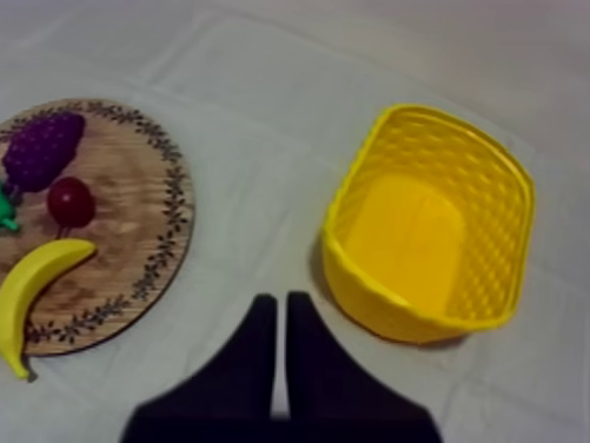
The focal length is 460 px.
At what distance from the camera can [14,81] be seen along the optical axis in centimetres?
50.9

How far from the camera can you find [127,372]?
0.375 m

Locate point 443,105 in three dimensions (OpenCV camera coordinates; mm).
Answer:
(206, -161, 599)

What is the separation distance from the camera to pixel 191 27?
0.595 metres

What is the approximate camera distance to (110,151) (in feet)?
1.558

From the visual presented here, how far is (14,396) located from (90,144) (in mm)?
283

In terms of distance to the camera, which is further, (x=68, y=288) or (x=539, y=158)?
(x=539, y=158)

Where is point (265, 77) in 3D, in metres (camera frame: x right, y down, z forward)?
(-0.038, -0.185, 0.566)

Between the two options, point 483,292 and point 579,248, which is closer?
point 483,292

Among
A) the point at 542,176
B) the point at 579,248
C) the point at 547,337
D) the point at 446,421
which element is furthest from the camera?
the point at 542,176

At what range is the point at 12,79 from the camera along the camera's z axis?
510mm

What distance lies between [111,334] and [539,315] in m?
0.455

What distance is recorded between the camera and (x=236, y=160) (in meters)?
0.498

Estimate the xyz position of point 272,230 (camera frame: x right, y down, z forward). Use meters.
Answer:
(-0.023, 0.009, 0.465)

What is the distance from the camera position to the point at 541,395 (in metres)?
0.420

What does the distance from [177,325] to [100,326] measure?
0.071m

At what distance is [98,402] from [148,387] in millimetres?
50

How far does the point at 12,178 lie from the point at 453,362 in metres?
0.489

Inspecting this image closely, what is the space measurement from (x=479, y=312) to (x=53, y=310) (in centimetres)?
39.8

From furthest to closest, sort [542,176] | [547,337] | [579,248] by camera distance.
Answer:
[542,176], [579,248], [547,337]

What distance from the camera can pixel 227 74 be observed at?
1.832 ft

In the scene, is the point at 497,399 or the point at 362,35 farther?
the point at 362,35

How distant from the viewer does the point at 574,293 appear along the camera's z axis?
19.15 inches
